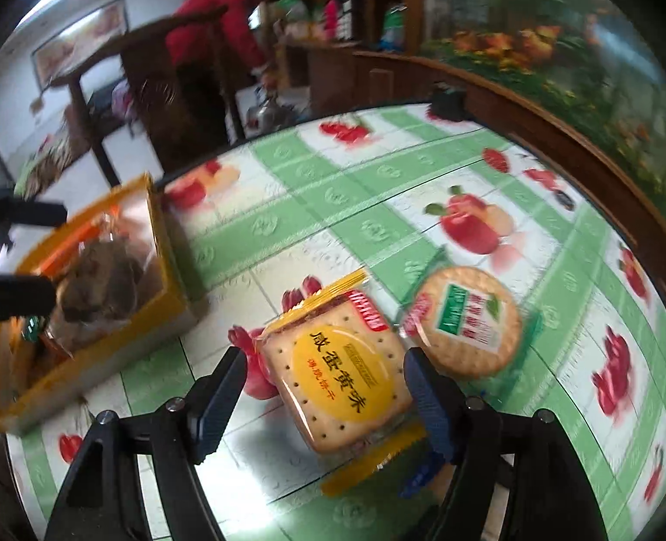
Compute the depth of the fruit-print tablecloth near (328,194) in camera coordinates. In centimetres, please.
Around 22.9 cm.
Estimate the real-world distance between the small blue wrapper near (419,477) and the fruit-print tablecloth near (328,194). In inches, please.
Around 8.5 in.
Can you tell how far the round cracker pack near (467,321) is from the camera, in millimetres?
Around 138 mm.
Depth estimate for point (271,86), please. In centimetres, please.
Around 107.2 cm.
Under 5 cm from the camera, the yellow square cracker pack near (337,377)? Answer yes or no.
No.
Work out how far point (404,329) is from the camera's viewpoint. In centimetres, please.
Around 14.1 cm.
